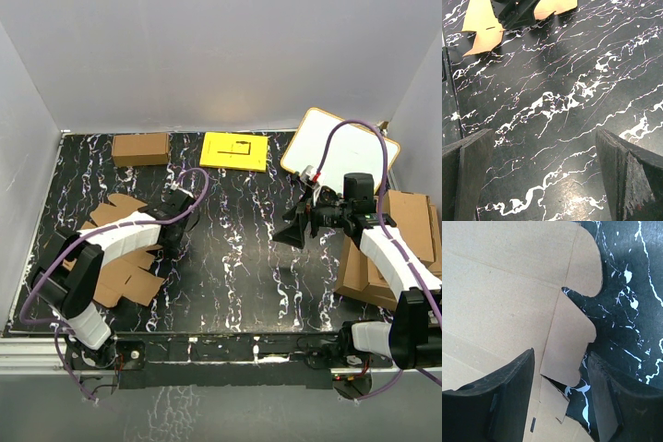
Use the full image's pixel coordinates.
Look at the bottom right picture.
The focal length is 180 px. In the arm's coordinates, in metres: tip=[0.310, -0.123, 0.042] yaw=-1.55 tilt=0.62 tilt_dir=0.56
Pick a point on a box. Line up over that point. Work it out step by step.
Box: at (501, 299)
Where the gripper would land: (569, 344)
Error right in the image ≈ -0.072 m
Error up in the image ≈ 0.039 m
Image right, in the arm's axes = (cos(yaw), sin(yaw)) = (cos(-1.55), sin(-1.55)) = (0.021, -1.000)
Image up, in the arm's axes = (-sin(yaw), cos(yaw)) = (1.000, 0.021)
Move = error right × image right + error up × image up = -0.072 × (0.021, -1.000) + 0.039 × (1.000, 0.021) = (0.037, 0.073) m
Goal = tip + move = (0.310, -0.123) + (0.037, 0.073) = (0.347, -0.050) m
Distance to move = √(0.037² + 0.073²) = 0.082 m
Lined up before the move (within 0.02 m)? 0.082 ≥ 0.02, so no
